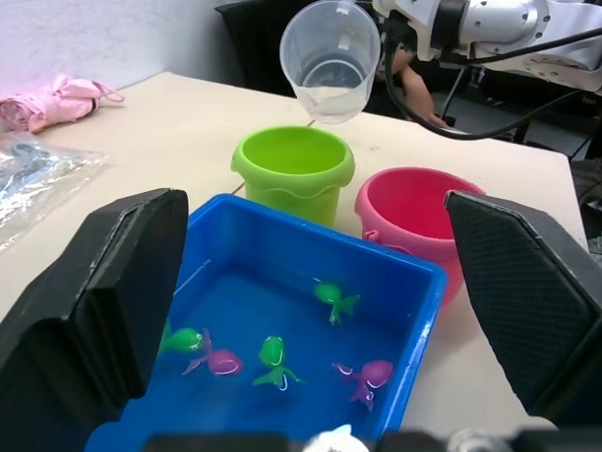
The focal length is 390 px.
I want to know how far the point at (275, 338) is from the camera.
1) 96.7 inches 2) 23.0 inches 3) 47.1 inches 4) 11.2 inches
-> 4
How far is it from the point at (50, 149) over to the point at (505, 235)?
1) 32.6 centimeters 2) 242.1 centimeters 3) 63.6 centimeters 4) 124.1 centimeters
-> 3
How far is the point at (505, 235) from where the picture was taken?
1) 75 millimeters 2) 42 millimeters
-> 1
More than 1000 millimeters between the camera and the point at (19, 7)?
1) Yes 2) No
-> 2
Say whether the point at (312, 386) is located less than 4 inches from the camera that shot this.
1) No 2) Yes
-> 1
